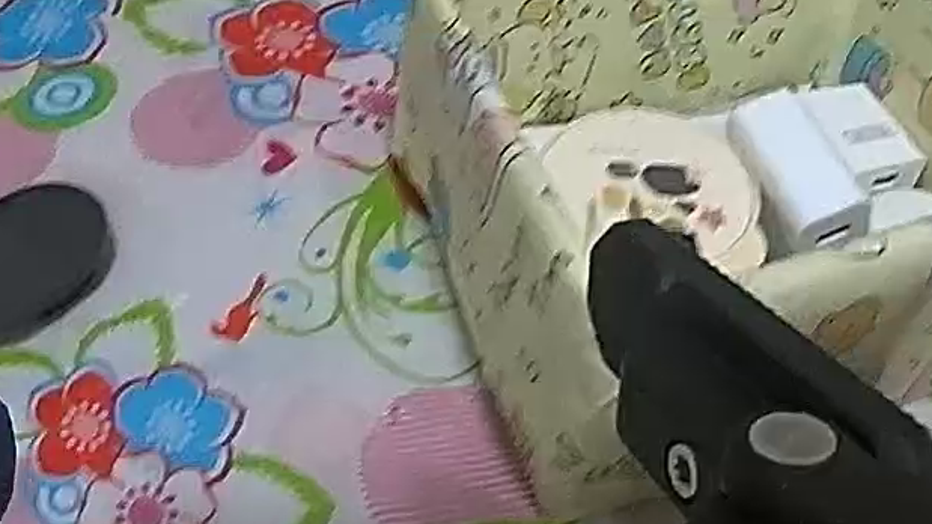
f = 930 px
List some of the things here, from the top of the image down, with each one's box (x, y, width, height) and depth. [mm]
1. white power adapter: [801, 83, 125, 113], 309 mm
2. white power adapter: [727, 89, 142, 164], 262 mm

